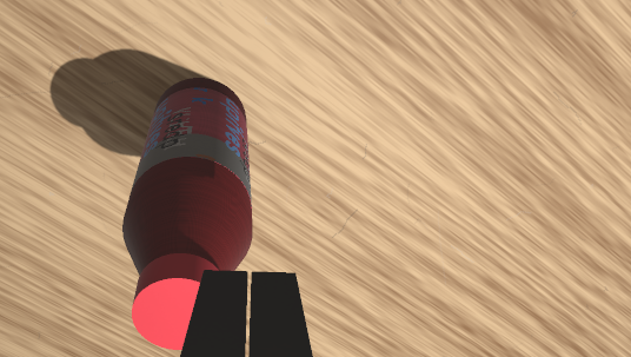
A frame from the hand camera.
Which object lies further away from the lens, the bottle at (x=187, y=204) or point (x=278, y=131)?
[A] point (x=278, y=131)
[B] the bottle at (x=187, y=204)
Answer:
[A]
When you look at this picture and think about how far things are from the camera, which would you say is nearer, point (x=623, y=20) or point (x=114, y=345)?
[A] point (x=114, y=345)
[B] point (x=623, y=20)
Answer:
[B]
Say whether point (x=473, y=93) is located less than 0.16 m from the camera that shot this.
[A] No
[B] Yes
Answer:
[A]
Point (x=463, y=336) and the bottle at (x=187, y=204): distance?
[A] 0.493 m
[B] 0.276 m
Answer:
[B]
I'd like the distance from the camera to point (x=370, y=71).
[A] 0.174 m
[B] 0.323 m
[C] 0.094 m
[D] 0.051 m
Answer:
[B]
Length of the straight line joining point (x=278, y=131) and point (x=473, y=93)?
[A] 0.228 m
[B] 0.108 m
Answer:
[B]
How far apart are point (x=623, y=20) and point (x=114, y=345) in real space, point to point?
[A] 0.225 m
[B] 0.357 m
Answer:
[B]
